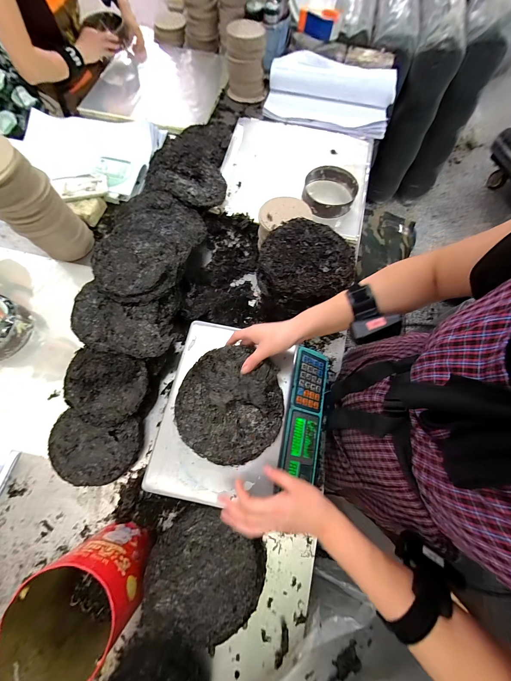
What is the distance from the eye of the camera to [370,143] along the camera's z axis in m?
0.995

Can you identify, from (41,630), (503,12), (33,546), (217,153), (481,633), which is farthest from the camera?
(503,12)

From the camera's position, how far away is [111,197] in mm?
819

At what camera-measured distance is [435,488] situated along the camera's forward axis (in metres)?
0.239

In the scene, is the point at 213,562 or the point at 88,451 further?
the point at 88,451

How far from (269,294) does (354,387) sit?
0.949ft

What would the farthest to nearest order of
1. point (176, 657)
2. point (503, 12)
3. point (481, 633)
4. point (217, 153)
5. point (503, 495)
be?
point (503, 12) > point (217, 153) > point (176, 657) > point (481, 633) > point (503, 495)

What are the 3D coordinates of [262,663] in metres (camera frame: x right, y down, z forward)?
(0.013, 0.635, 0.490)

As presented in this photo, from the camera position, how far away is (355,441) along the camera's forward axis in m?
0.409

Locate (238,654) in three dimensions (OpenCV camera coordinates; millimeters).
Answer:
(-33, 618, 491)

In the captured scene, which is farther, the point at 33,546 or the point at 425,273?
the point at 33,546

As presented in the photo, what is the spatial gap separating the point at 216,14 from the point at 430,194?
1.786 m

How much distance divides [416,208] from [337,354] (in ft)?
6.195

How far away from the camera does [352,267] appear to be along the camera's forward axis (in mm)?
557

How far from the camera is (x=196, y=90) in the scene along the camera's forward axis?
3.925 ft

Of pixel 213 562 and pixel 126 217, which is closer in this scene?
pixel 213 562

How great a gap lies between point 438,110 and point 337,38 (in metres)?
0.705

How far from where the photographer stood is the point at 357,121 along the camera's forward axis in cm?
102.4

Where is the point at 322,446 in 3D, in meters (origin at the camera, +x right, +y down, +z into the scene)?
(0.168, 0.265, 0.622)

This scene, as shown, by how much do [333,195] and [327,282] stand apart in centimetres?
56.3

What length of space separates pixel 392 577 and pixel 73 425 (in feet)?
2.180

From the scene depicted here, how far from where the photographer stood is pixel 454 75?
123.6cm

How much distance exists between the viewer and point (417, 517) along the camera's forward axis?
13.02 inches
